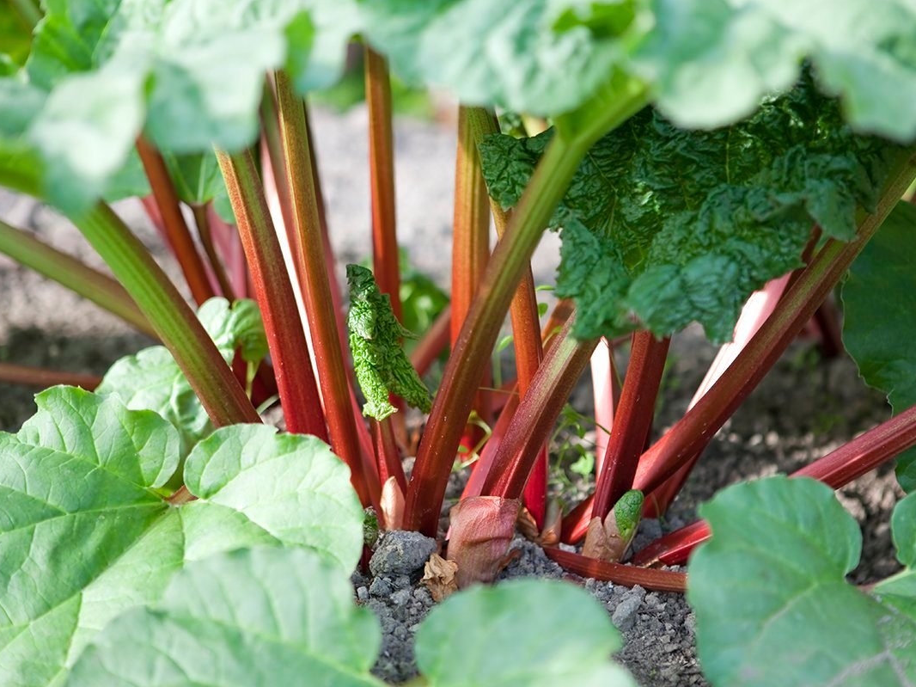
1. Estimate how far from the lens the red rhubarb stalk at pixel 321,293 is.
About 1020 millimeters.
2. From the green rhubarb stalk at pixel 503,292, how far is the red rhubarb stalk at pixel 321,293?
About 157 millimeters.
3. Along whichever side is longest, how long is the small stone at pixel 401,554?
About 44 millimeters.
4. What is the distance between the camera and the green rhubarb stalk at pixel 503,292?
About 912 millimeters.
